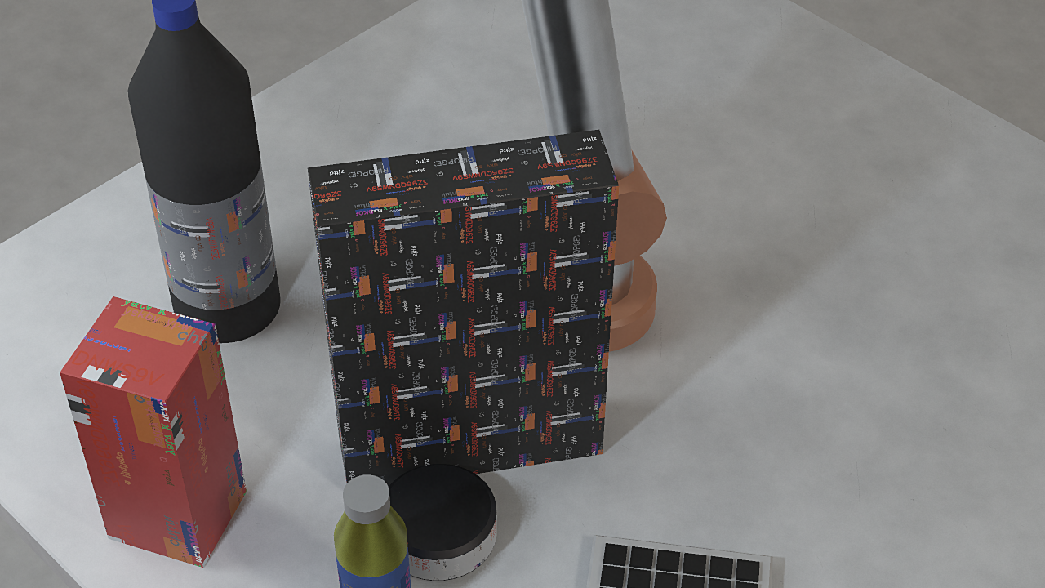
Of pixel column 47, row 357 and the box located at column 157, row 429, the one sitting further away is pixel column 47, row 357.
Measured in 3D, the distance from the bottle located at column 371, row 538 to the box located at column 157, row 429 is 16 cm.
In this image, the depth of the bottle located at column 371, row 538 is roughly 112 cm.
